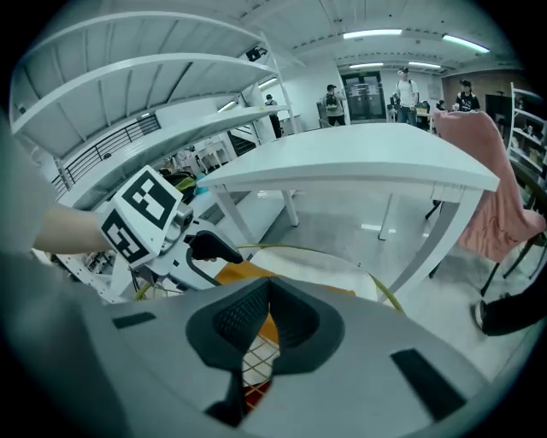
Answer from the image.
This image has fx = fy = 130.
Input: How much greater is the camera distance to the spot at (193,129) than to the cushion @ (238,272)? Give it in centimeters. Roughly is fine.
Output: About 20 cm.
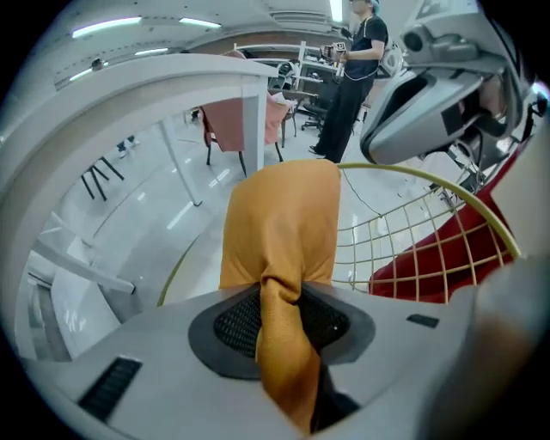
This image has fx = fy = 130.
Input: How much greater is the camera distance to the spot at (156,227) than to the spot at (373,134)? Give it in centimeters. Roughly is fine.
Output: About 66 cm.
